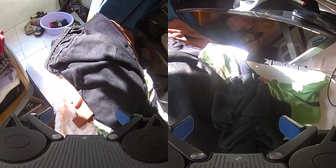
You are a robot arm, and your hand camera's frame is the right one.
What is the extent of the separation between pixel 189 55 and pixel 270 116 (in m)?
0.282

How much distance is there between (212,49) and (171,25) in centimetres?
26.5

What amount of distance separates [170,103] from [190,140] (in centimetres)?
10.0

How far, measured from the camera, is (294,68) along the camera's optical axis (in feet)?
1.805

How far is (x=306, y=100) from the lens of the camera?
1.409ft

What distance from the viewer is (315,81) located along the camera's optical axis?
0.476 metres

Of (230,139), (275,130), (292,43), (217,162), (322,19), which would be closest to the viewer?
(217,162)

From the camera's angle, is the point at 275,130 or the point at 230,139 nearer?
the point at 230,139

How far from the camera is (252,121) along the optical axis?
270mm

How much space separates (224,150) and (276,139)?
11.5 centimetres

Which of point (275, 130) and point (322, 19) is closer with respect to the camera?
point (275, 130)

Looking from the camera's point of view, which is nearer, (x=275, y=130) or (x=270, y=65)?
(x=275, y=130)

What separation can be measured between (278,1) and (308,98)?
1.268ft

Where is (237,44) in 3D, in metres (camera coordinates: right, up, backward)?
(-0.083, 0.238, -0.778)

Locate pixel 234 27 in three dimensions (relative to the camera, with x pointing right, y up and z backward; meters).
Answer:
(-0.105, 0.360, -0.797)

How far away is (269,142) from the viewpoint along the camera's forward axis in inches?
10.12

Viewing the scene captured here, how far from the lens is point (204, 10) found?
0.440 meters

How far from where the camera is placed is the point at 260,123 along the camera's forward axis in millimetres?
274

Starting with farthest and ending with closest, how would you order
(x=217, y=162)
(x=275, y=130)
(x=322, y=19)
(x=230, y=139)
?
(x=322, y=19) → (x=275, y=130) → (x=230, y=139) → (x=217, y=162)

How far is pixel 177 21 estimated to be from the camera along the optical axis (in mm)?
486

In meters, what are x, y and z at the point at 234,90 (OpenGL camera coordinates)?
(-0.043, -0.017, -0.331)

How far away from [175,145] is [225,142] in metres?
0.206

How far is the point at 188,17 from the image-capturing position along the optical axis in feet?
1.779
